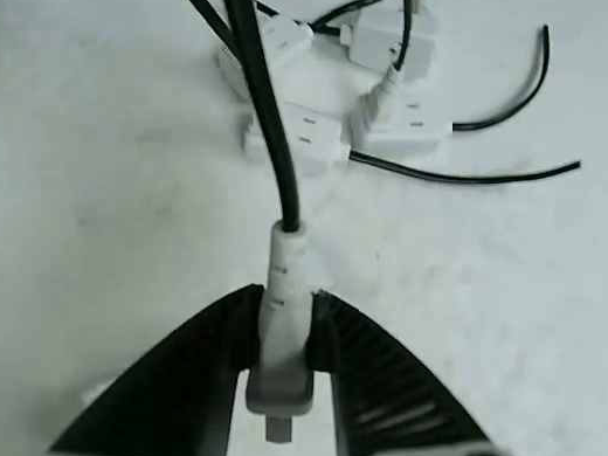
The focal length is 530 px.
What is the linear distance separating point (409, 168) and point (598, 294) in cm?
12.2

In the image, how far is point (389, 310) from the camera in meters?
0.267

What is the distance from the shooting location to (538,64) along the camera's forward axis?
343 mm

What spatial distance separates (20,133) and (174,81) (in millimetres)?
86

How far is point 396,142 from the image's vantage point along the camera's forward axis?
0.288 metres

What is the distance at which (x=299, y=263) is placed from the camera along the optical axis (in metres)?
0.116

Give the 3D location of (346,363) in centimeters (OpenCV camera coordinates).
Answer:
(0.9, 2.8, 10.9)

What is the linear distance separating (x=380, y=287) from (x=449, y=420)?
184 millimetres

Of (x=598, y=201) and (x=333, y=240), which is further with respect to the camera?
(x=598, y=201)

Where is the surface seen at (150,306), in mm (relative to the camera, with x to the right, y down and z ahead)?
(-74, 38, 254)

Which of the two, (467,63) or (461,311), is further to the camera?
(467,63)

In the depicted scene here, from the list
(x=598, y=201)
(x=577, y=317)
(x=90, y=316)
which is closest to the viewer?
(x=90, y=316)

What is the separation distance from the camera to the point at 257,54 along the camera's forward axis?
0.319 feet

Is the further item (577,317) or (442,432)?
(577,317)

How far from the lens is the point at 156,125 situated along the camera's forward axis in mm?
293

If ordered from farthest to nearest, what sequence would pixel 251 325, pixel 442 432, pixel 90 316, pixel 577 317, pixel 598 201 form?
pixel 598 201
pixel 577 317
pixel 90 316
pixel 251 325
pixel 442 432

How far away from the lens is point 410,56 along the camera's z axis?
0.308m

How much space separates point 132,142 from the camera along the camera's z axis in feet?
0.944

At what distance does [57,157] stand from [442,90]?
224 millimetres

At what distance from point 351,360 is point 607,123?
0.302 meters

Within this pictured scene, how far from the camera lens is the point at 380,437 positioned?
0.086m

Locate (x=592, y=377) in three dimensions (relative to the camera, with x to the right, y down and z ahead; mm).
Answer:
(146, 76, 265)
